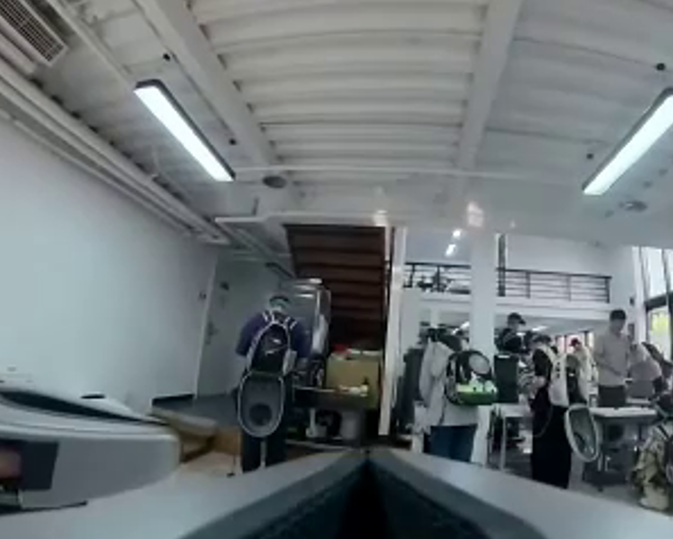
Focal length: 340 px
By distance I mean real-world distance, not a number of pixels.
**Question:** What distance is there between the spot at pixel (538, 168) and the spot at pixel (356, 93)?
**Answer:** Around 1751 millimeters.

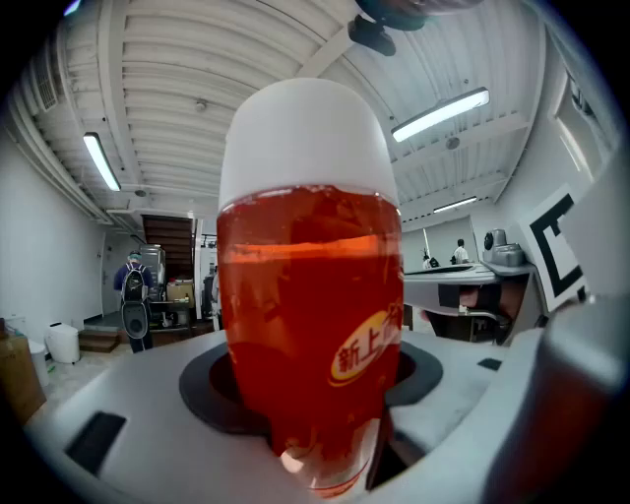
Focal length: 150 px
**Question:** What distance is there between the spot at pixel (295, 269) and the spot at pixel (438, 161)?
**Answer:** Around 3434 millimeters.

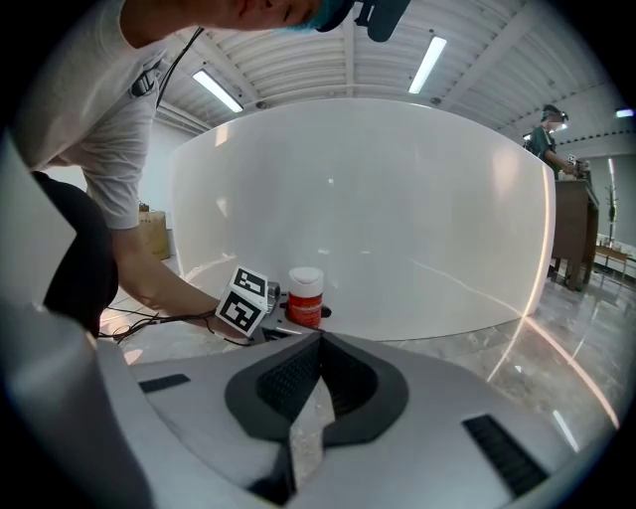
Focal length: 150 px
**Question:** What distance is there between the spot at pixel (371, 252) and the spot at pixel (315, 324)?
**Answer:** Around 220 millimeters.

